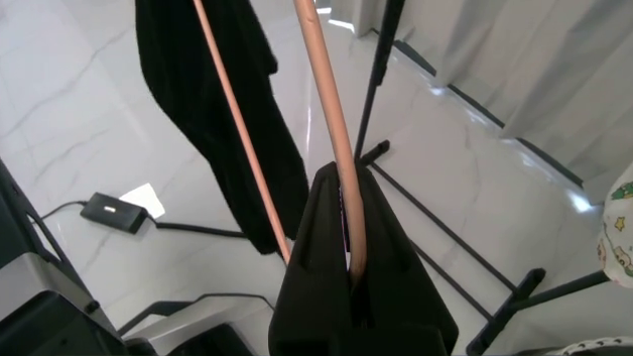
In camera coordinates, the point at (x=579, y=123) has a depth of 124.7 cm.
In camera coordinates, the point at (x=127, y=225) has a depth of 109.9 cm.
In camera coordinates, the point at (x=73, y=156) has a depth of 126.4 cm.
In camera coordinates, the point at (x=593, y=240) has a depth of 120.9 cm.
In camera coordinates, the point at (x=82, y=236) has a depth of 111.1 cm.
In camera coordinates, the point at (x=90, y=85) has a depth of 146.2 cm.
